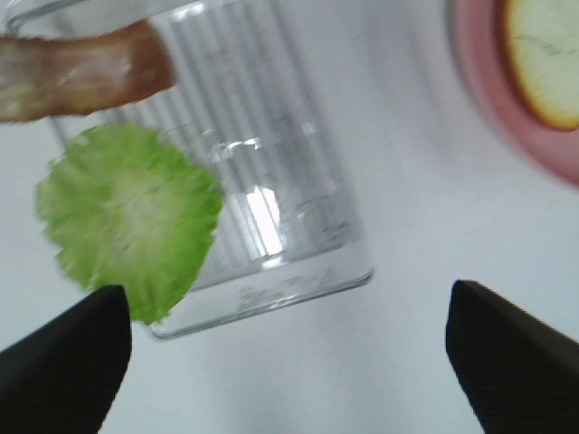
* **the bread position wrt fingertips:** 14.1 centimetres right, then 7.1 centimetres up, then 16.2 centimetres forward
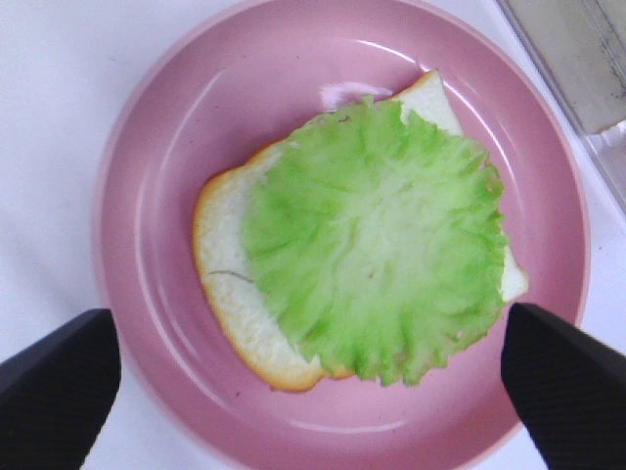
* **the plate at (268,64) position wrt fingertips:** 1.7 centimetres left, then 5.9 centimetres up, then 11.9 centimetres forward
